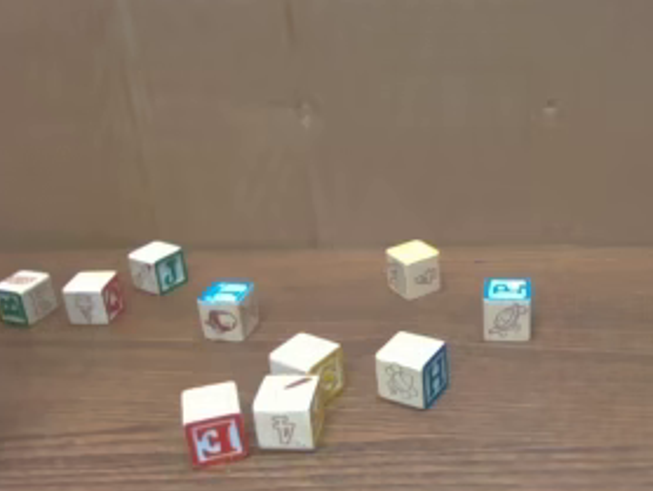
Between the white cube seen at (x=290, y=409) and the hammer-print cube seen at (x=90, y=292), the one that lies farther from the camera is the hammer-print cube.
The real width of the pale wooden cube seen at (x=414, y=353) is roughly 41 millimeters.
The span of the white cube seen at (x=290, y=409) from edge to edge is 37 millimeters.
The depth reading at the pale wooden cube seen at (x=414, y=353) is 433 millimeters.
